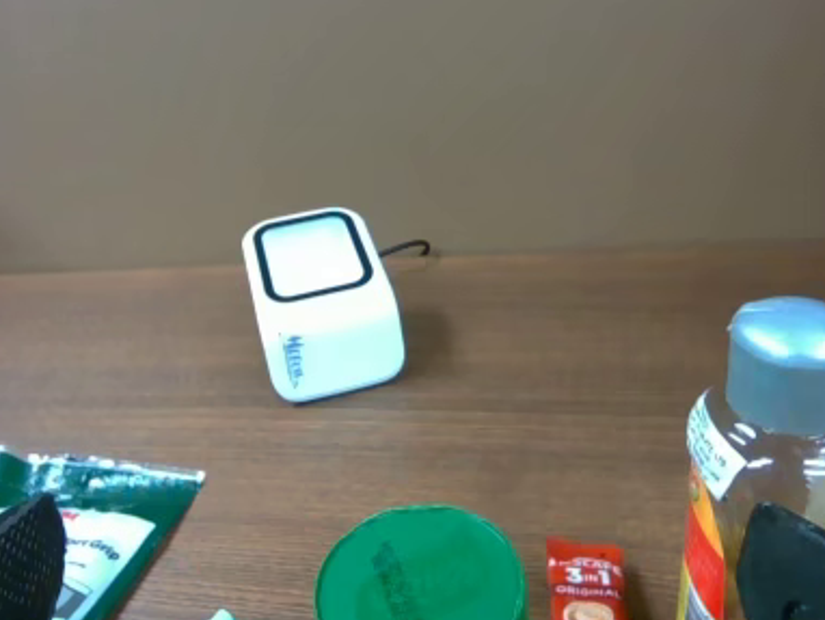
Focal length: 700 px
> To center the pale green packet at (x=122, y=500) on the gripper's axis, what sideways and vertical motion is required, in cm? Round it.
left by 16 centimeters, then down by 20 centimeters
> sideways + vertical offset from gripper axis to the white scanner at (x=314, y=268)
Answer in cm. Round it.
left by 6 centimeters, then down by 12 centimeters
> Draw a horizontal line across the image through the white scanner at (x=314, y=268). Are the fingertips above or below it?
below
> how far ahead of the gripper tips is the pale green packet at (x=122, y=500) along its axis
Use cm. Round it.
23 centimeters
